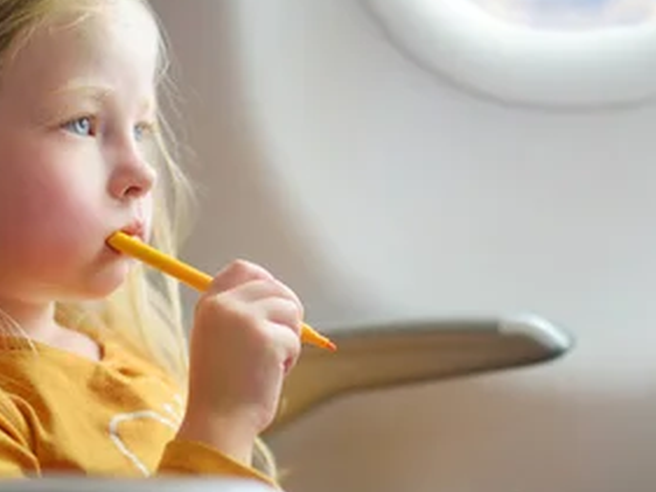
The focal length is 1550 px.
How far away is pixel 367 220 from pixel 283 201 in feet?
0.30

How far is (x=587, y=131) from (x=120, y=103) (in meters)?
0.63

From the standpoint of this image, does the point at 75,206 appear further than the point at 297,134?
No

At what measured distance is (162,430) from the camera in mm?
1127

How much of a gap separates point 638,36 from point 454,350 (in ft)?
1.41

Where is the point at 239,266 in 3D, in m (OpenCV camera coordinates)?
(-0.06, 0.01, 1.04)

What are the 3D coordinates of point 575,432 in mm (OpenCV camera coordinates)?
(258, 195, 1618)

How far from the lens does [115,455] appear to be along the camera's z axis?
3.49 feet

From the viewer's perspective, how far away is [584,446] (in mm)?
1618

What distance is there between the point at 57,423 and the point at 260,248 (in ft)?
2.04

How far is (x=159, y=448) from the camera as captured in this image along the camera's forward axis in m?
1.11

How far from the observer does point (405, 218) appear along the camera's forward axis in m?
1.63

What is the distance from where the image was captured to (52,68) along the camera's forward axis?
1067 millimetres

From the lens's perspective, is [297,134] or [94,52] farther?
[297,134]

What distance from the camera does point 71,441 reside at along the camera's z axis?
104 centimetres

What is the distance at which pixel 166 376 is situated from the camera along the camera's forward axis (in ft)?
4.10

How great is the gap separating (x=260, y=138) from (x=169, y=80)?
11cm

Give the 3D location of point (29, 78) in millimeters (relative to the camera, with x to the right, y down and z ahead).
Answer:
(-206, -116, 1063)

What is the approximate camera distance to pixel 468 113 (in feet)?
5.21

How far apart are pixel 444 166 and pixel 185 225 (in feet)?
0.92

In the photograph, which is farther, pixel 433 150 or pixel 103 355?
pixel 433 150
